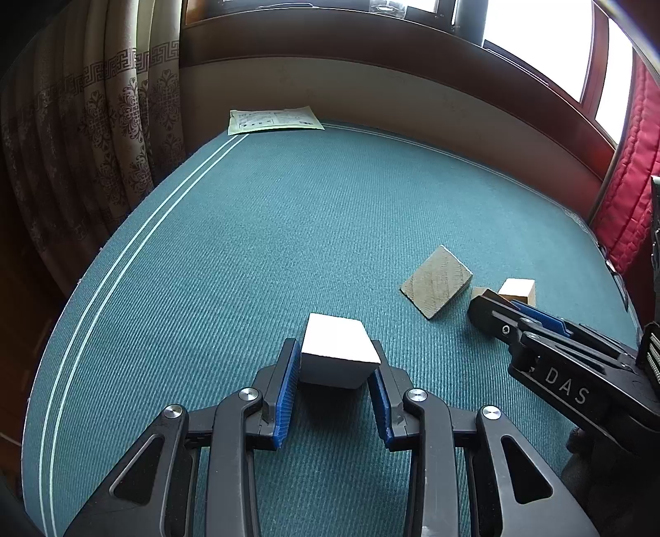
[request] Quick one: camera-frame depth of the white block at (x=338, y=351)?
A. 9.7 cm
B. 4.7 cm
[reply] A.
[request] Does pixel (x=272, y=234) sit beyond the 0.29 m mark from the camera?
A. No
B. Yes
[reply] A.
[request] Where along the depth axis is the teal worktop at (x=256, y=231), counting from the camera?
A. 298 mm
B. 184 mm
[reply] B.
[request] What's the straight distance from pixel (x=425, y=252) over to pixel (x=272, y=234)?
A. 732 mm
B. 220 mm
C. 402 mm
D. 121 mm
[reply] D.
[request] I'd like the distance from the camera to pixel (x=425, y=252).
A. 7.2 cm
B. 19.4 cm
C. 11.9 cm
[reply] B.
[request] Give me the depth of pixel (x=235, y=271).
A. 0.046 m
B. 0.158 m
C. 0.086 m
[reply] B.
